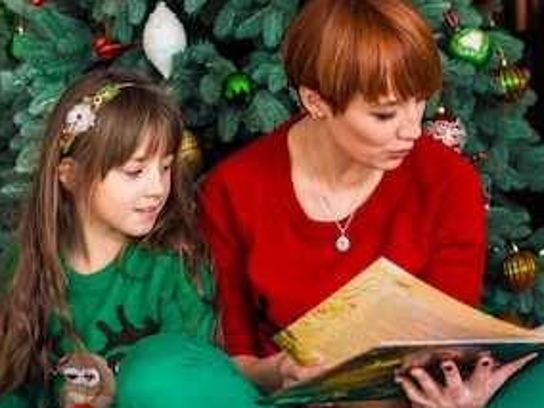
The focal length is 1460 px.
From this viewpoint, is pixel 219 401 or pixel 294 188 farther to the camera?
pixel 294 188

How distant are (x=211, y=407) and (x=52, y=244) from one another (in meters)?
0.45

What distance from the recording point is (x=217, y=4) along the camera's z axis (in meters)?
2.48

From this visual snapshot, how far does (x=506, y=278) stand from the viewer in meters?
2.50

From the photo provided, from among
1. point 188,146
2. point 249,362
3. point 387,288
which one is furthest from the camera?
point 188,146

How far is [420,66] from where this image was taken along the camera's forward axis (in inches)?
67.5

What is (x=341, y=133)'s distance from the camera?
1791mm

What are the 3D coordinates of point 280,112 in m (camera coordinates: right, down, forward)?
(0.01, -0.15, 2.33)

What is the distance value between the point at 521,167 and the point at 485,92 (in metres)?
0.17

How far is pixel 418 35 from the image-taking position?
1.72 meters

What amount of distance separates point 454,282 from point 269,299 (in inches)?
9.5

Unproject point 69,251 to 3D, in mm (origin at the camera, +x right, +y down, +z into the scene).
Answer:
(-272, 65, 1961)

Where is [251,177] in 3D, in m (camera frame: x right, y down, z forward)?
(-0.03, -0.04, 1.92)

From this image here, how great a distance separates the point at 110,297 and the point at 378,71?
19.1 inches

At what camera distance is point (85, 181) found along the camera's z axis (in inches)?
75.7

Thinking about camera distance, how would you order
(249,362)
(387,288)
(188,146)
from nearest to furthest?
(387,288), (249,362), (188,146)

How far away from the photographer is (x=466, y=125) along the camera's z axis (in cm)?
255

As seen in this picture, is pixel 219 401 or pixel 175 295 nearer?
pixel 219 401

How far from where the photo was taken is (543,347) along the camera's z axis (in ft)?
4.91

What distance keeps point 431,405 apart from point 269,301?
33cm

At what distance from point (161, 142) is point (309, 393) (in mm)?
456

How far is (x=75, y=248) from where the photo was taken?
77.2 inches

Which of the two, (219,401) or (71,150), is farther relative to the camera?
(71,150)
